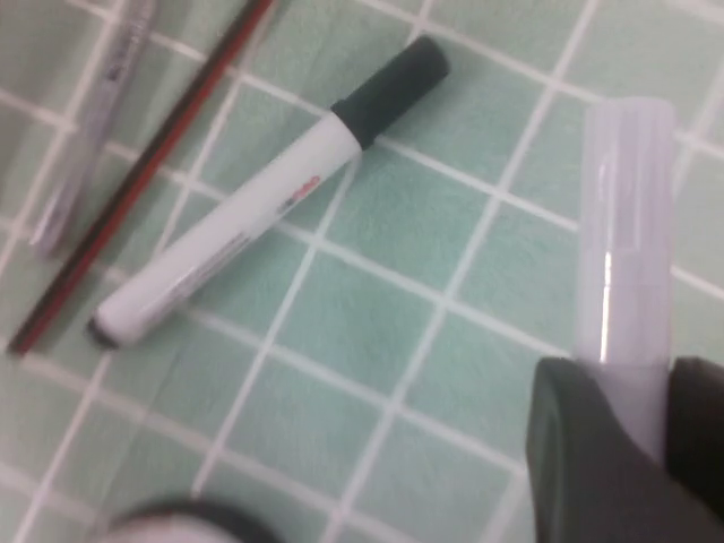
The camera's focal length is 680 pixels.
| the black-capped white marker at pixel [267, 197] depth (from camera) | 22.3 cm. |
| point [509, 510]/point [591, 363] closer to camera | Point [591, 363]. |
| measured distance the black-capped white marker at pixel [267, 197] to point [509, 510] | 13.5 cm. |
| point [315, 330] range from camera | 23.7 cm. |
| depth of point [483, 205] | 23.4 cm. |
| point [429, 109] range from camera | 23.4 cm. |
